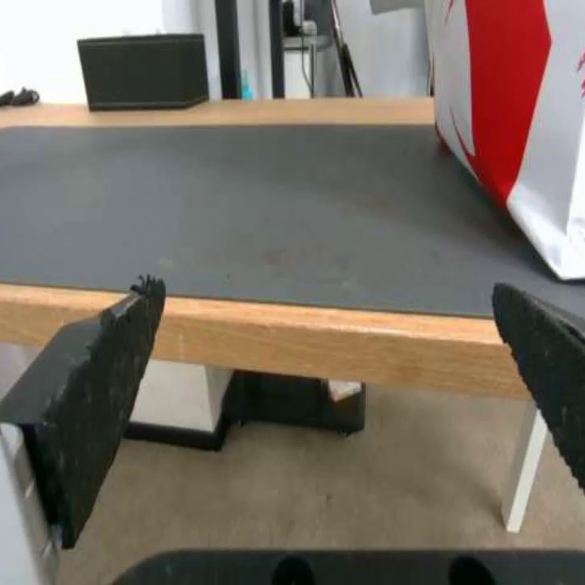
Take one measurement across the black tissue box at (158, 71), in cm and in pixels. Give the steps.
Real span ≈ 22.7 cm
Endpoints: (84, 76), (206, 69)
Span in the image = √((206 - 84)² + (76 - 69)²) = 122 px
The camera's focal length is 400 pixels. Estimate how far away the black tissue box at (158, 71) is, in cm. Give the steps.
Distance from the camera = focal length · real span / span in the image = 400 · 22.7 / 122 = 74.4 cm
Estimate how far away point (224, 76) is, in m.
0.97
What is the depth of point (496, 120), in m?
0.23
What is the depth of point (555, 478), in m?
1.07
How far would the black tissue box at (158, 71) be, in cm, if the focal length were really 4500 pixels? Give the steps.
Distance from the camera = focal length · real span / span in the image = 4500 · 22.7 / 122 = 837.3 cm
